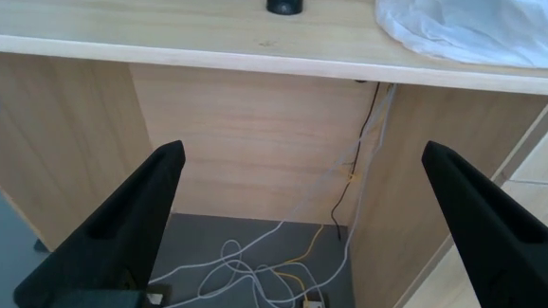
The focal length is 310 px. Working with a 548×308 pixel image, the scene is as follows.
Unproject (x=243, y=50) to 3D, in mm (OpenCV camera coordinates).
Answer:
(-29, -99, 306)

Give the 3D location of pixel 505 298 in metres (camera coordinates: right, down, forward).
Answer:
(0.062, 0.039, 0.080)

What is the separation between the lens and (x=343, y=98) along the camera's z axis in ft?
2.883

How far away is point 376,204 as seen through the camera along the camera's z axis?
909 millimetres

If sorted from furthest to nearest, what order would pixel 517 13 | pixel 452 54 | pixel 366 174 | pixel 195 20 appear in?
pixel 366 174, pixel 195 20, pixel 452 54, pixel 517 13

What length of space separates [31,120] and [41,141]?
0.144ft

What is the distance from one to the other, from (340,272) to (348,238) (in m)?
0.136

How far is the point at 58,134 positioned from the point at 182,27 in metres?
0.445

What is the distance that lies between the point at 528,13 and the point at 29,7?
52.3 centimetres

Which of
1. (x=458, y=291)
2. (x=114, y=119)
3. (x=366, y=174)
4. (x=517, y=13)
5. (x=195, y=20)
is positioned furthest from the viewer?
(x=366, y=174)

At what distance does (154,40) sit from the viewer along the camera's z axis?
318 mm

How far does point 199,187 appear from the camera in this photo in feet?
3.877

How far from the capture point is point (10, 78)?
529 mm

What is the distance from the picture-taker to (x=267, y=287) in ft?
3.572

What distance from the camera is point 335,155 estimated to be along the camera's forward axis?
1.023 meters

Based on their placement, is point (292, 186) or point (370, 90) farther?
point (292, 186)

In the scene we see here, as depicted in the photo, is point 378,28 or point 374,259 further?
point 374,259

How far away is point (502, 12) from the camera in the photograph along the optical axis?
0.288 meters

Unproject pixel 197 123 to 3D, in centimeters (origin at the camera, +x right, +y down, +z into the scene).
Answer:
(-23.3, -9.3, 98.2)

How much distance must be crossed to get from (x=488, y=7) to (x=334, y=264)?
100.5 cm

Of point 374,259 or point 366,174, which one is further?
point 366,174

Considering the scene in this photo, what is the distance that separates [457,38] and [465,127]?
0.754ft

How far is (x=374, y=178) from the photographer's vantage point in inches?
37.26
